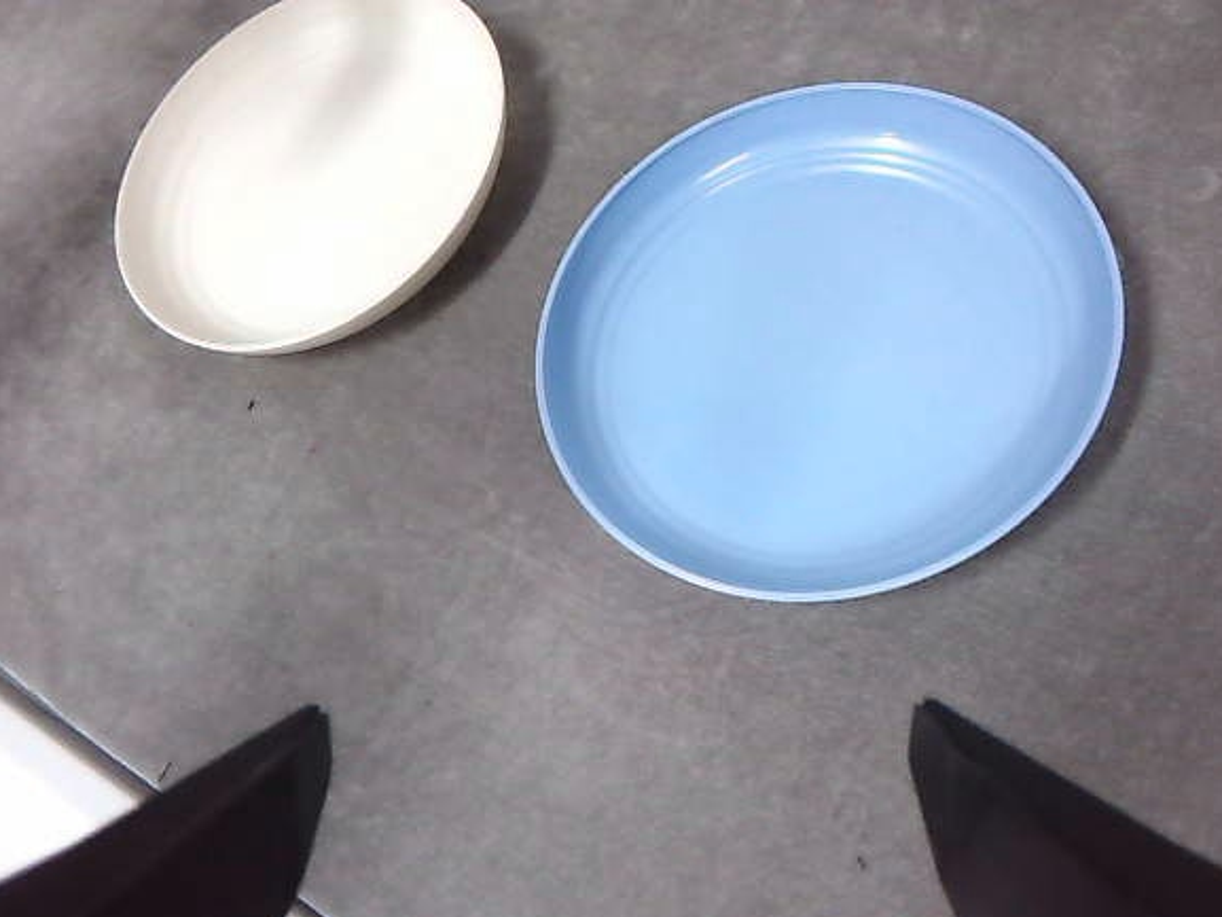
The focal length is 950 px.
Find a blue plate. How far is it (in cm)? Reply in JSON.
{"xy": [831, 333], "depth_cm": 35.0}
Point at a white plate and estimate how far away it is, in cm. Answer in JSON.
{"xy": [310, 174], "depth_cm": 45.6}
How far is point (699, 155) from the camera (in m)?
0.38
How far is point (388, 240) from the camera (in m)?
0.42
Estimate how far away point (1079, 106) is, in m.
0.36
